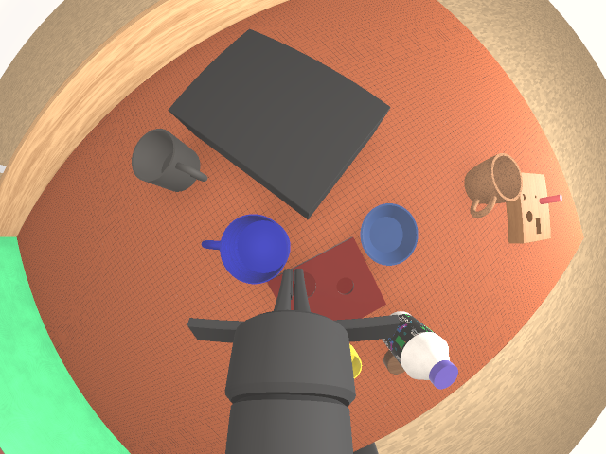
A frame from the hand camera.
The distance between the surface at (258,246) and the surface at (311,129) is 18 cm.
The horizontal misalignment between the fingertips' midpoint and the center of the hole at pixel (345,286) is 8 cm.
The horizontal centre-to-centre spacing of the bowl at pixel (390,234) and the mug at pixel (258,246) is 18 cm.
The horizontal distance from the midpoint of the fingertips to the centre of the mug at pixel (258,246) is 5 cm.
